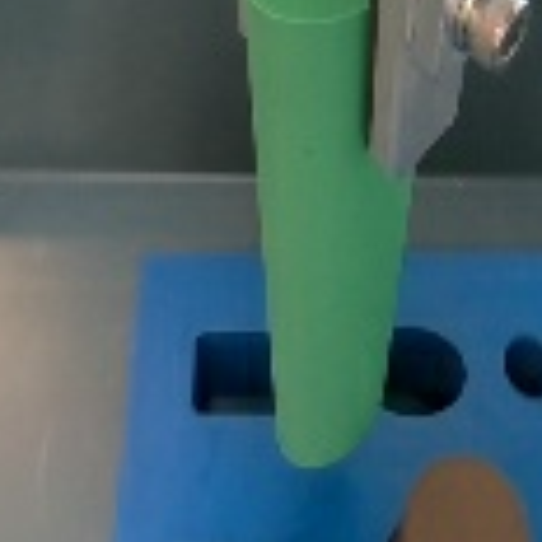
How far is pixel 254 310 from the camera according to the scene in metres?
0.323

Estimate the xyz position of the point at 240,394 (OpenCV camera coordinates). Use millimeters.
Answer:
(-14, 44, 357)

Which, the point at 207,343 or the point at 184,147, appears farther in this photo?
the point at 184,147

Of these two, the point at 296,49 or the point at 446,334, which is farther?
the point at 446,334

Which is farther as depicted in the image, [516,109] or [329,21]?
[516,109]

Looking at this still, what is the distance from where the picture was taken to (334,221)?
0.510 ft

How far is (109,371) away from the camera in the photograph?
14.40 inches

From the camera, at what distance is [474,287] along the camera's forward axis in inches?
12.84

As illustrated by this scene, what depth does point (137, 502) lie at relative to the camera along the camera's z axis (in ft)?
0.950

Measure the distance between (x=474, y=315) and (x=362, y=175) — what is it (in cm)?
19.0

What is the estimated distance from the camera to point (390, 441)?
299 mm

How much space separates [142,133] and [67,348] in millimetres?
95

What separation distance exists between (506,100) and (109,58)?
0.692 feet

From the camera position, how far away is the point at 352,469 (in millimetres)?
294

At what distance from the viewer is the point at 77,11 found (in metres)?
0.358

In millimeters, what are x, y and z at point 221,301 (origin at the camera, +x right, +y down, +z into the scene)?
(-21, 10, 324)

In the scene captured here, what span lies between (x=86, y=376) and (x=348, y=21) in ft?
0.901

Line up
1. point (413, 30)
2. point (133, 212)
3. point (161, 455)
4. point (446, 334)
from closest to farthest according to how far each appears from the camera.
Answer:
point (413, 30), point (161, 455), point (446, 334), point (133, 212)

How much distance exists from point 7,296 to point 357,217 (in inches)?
10.78

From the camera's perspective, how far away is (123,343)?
371 millimetres

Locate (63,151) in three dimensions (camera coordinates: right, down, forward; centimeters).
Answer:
(-11.4, -5.0, 40.5)

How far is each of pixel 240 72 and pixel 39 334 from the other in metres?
0.142

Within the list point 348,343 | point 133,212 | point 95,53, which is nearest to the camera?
point 348,343
